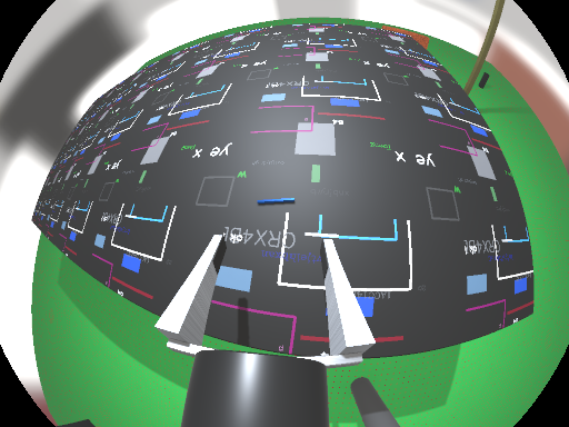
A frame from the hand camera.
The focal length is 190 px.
- Point (239, 78) is how far from the camera? (Unit: millimeters)
- Point (239, 78) is at a depth of 347mm.
- Point (163, 192) is how far from the camera? (Unit: millimeters)
- Point (163, 192) is at a depth of 250mm.
- Point (378, 179) is how far from the camera? (Unit: millimeters)
- Point (378, 179) is at a depth of 210mm.
